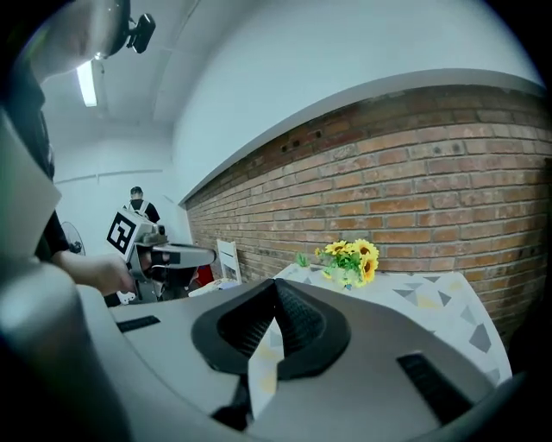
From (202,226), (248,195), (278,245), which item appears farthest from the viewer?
(202,226)

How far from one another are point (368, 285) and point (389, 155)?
47.8cm

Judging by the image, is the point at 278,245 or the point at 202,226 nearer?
the point at 278,245

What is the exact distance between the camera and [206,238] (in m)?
1.587

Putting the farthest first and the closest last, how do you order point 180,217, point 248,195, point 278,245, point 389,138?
point 180,217
point 248,195
point 278,245
point 389,138

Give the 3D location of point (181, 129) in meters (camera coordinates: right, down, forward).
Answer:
(-1.403, -1.281, 1.431)

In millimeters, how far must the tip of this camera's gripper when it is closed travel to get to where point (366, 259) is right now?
382

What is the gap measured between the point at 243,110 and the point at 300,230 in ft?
2.376

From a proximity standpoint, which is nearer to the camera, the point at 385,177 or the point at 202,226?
the point at 385,177

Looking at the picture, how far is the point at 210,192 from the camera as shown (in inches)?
50.35

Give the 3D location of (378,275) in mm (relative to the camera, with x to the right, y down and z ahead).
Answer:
(403, 233, 424)

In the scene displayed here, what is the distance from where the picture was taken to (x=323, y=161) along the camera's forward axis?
524mm

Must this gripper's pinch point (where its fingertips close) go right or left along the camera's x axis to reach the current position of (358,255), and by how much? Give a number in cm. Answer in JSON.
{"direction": "right", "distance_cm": 26.8}

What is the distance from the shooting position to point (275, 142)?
66.4 centimetres

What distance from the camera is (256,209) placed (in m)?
0.849

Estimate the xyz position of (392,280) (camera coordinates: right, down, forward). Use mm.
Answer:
(428, 235, 365)

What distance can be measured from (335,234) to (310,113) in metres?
0.514

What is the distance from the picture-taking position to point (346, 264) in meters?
0.390

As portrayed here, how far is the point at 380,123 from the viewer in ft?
1.139

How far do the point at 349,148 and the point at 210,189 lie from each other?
131.9 cm

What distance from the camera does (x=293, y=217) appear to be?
675 millimetres

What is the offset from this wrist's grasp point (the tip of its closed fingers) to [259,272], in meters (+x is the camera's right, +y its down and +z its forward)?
(-0.135, 0.361, 0.839)

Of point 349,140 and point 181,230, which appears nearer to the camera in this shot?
point 349,140

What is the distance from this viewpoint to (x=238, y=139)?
0.646 meters

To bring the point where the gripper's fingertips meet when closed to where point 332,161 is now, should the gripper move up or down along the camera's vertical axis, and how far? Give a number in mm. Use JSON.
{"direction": "up", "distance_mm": 292}

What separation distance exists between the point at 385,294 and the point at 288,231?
519 millimetres

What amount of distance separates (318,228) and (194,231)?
207.6 centimetres
